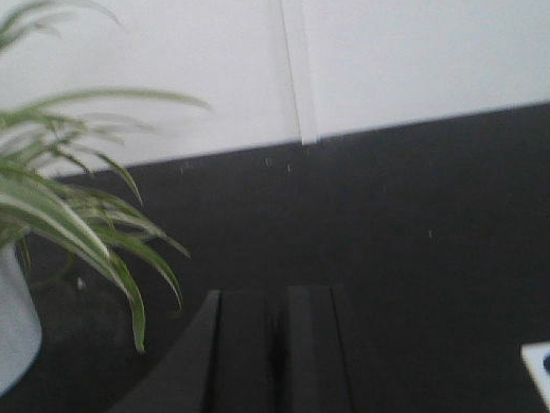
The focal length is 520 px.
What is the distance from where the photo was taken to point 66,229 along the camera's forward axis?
0.320 metres

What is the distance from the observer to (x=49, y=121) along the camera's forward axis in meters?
0.403

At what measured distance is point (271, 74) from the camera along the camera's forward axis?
744mm

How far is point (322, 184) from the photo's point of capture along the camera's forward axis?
0.685m

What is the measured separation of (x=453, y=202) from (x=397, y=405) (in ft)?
1.855

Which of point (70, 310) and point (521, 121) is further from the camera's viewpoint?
point (521, 121)

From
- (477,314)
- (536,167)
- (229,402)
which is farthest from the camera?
(536,167)

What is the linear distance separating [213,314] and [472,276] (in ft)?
1.494

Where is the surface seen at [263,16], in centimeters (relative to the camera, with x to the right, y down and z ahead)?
(-1.6, -25.5, 69.9)

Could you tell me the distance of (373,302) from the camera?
1.641ft

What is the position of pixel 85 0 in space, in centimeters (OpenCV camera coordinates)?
(-24.7, -26.8, 68.0)

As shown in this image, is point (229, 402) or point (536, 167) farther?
point (536, 167)

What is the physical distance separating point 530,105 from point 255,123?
1.333 ft

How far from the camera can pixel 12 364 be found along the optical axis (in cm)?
47.1

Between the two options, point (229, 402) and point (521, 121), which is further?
point (521, 121)

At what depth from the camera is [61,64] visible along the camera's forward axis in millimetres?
723

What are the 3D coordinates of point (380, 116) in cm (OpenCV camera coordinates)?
(16.0, -13.6, 79.0)

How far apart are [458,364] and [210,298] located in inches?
14.73

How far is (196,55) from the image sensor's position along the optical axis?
72.5 cm

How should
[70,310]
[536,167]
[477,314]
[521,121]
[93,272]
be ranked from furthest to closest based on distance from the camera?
[521,121]
[536,167]
[93,272]
[70,310]
[477,314]

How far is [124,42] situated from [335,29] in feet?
0.944

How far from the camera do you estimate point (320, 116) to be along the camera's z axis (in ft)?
2.570

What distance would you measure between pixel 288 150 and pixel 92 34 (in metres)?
0.312
